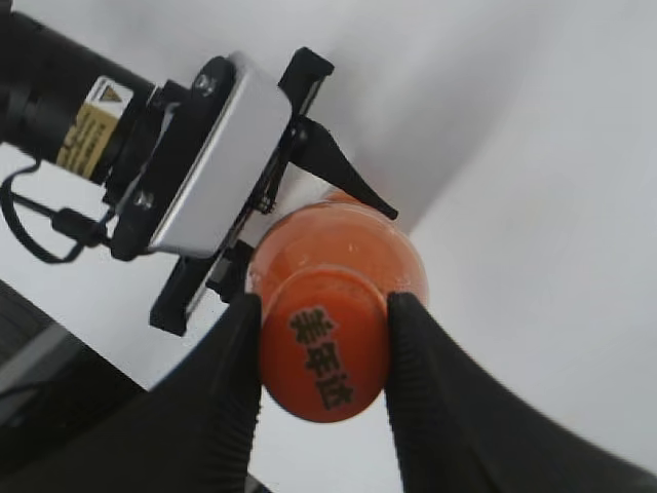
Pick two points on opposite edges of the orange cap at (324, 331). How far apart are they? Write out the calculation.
Physical span ≈ 3.3 cm
Endpoints: (324, 267), (324, 422)
Apparent span = 422 - 267 = 155 px
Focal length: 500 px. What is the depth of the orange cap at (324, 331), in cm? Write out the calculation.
Depth = focal length · physical span / apparent span = 500 · 3.3 / 155 = 10.6 cm
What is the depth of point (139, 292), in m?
0.354
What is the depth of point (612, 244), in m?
0.332
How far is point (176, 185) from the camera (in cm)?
17.1
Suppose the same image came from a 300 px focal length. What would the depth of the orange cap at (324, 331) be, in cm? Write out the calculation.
Depth = focal length · physical span / apparent span = 300 · 3.3 / 155 = 6.4 cm
